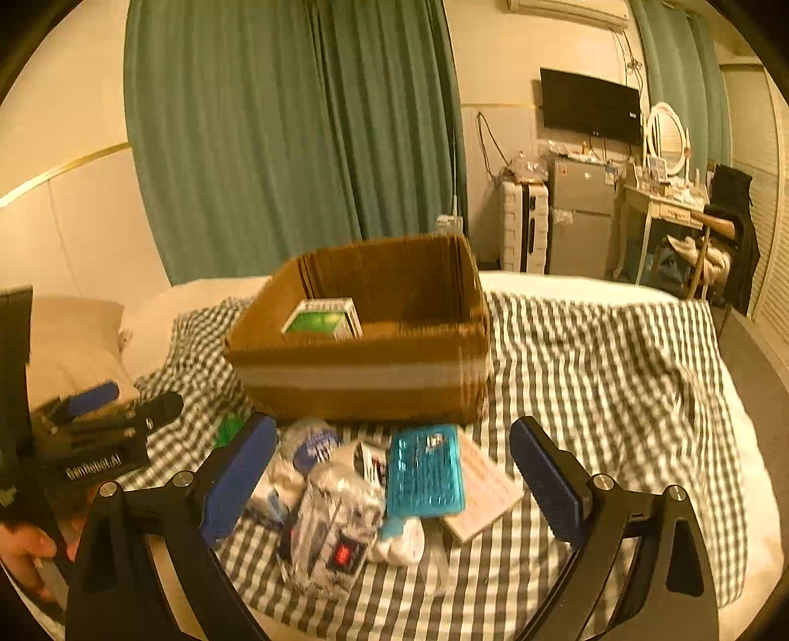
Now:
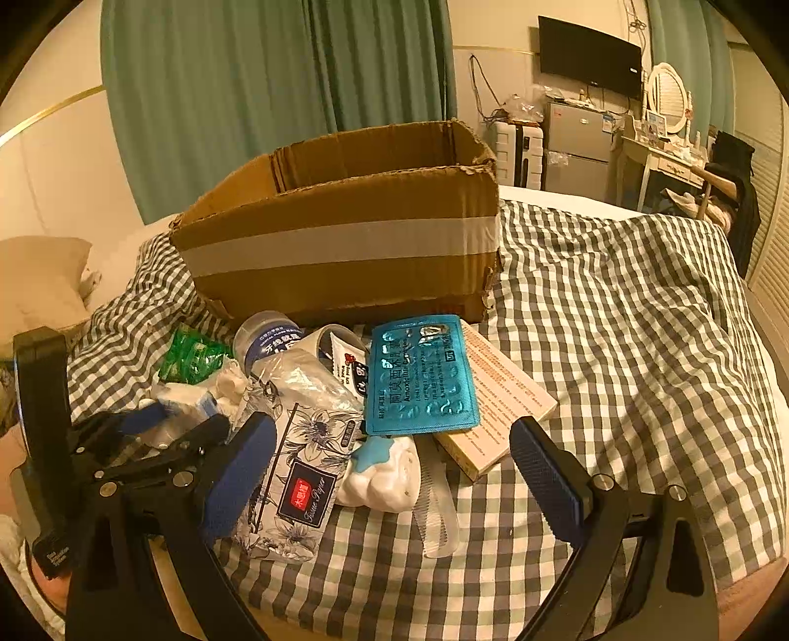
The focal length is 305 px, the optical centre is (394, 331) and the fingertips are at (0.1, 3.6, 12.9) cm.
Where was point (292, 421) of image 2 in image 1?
[338, 510]
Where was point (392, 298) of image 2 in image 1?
[406, 411]
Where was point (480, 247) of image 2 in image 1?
[473, 380]
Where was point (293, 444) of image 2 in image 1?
[338, 523]
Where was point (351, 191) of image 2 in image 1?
[375, 344]
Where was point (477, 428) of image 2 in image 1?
[463, 512]
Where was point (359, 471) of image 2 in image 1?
[383, 540]
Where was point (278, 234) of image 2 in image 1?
[317, 368]
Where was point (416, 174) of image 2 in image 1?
[425, 336]
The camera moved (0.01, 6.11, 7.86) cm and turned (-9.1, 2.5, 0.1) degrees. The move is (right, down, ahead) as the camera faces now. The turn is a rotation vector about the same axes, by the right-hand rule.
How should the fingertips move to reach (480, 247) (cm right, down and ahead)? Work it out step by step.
Same point in image 1: (473, 380)
Lens distortion: too large to triangulate
Estimated depth ≈ 21.1 cm
Right of the camera ≈ 6.3 cm
Down from the camera ≈ -6.1 cm
From the fingertips = (right, down, depth) - fingertips = (6.3, -6.1, 21.1) - (0.1, 3.6, 12.9) = (6.2, -9.7, 8.2) cm
Is that point where the fingertips would close? no
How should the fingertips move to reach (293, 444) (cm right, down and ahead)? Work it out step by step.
Same point in image 1: (338, 523)
Lens distortion: large, but it mostly cancels out here
Without the rotation = (338, 523) rotated by (9.1, -2.5, -0.1) degrees = (329, 462)
Parallax in x = 329 - 293 = 36 px
Pixels from centre = 329 - 394 = -65 px
Depth = (focal length · move right - pixels from centre · move ahead) / parallax = (305 · 0.01 - (-65) · 7.86) / 36 = (3.05 - (-510.9)) / 36 = 513.95 / 36 = 14.3 cm
Right of the camera ≈ -5.2 cm
Down from the camera ≈ 5.8 cm
From the fingertips = (right, down, depth) - fingertips = (-5.2, 5.8, 14.3) - (0.1, 3.6, 12.9) = (-5.3, 2.2, 1.4) cm
Is that point where the fingertips would close? no
